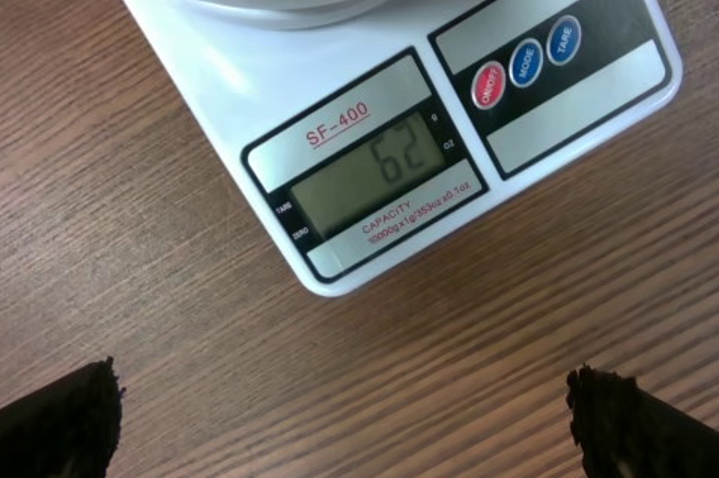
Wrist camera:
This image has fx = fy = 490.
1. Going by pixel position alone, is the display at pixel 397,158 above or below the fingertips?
above
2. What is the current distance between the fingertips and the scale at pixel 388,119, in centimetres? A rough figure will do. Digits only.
10
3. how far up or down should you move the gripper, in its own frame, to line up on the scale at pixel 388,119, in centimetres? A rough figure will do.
up: 3
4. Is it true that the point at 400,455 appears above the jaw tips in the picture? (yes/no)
no
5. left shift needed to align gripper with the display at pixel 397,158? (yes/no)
no
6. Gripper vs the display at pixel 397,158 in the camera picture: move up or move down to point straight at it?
up
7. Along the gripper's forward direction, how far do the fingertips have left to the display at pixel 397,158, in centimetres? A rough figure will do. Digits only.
9
